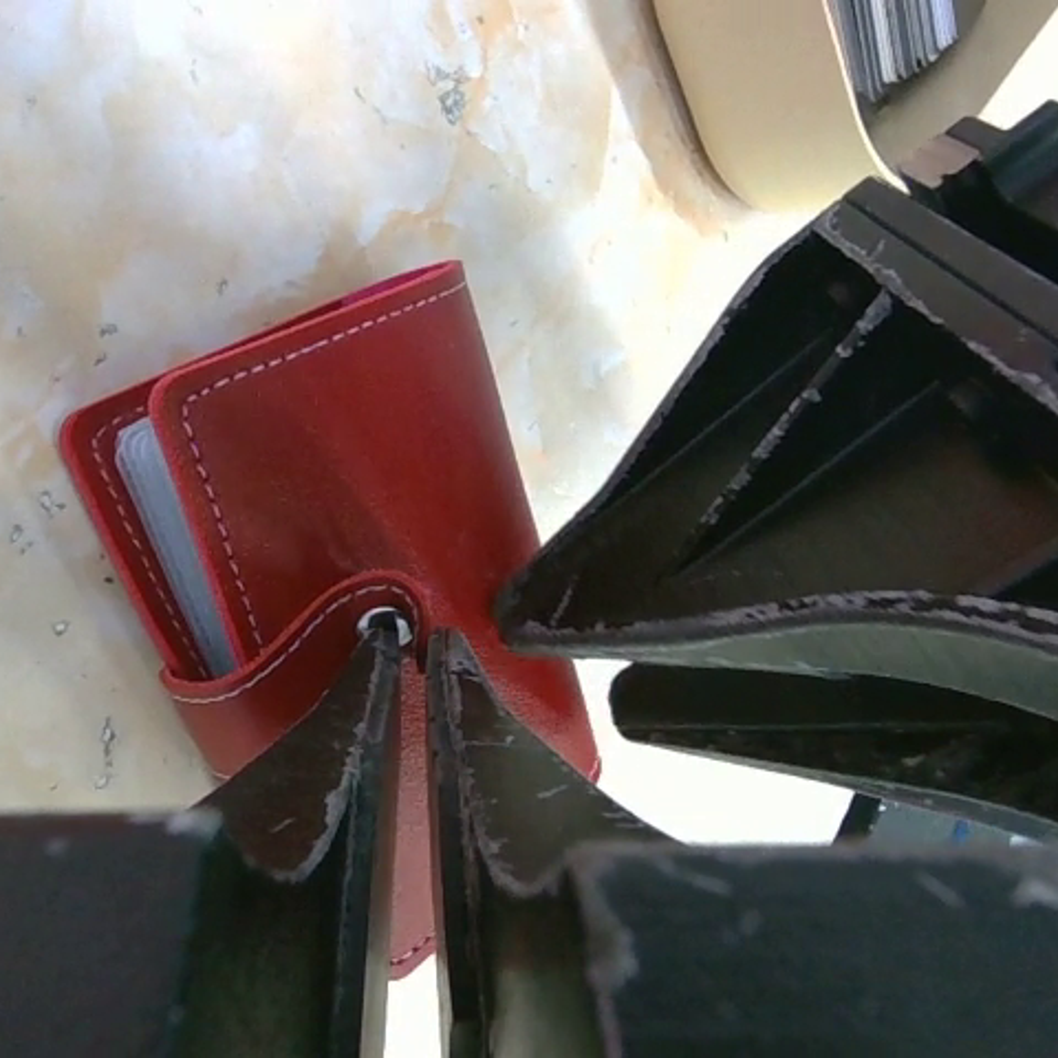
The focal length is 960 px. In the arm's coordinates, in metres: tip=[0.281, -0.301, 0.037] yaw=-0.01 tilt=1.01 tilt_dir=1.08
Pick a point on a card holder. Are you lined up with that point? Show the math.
Card holder: pixel (331, 435)
Where the gripper would land if lowered vertically: (407, 652)
Gap right in the picture ≈ -0.013 m
Gap up in the picture ≈ 0.034 m
Picture right, in the arm's axes = (cos(yaw), sin(yaw)) = (cos(-0.01), sin(-0.01)) = (1.000, -0.010)
Picture up, in the arm's axes = (-sin(yaw), cos(yaw)) = (0.010, 1.000)
Move = gap right × picture right + gap up × picture up = -0.013 × (1.000, -0.010) + 0.034 × (0.010, 1.000) = (-0.013, 0.034) m
Goal = tip + move = (0.281, -0.301) + (-0.013, 0.034) = (0.268, -0.267) m
Length of the move = √((-0.013)² + 0.034²) = 0.036 m
Lined up (within 0.02 m)? 0.036 ≥ 0.02, so no
